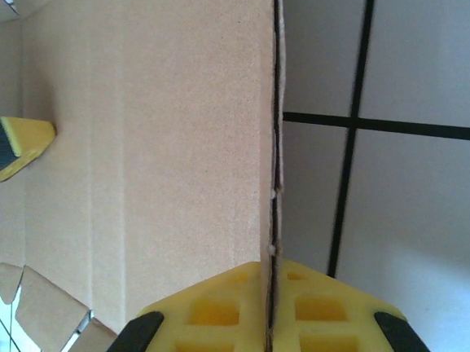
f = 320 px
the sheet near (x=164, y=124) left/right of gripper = left
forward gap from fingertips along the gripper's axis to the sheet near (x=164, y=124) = 11.3 centimetres
